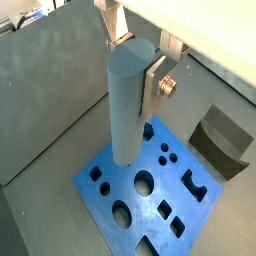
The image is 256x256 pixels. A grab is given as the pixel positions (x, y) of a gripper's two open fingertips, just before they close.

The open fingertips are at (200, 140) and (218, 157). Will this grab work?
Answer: No

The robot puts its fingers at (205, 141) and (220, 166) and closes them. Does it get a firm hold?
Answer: No

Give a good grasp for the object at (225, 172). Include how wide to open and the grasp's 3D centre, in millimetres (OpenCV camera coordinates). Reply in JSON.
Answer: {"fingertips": [[227, 149], [231, 181]], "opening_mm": 62, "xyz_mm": [243, 63, 361]}

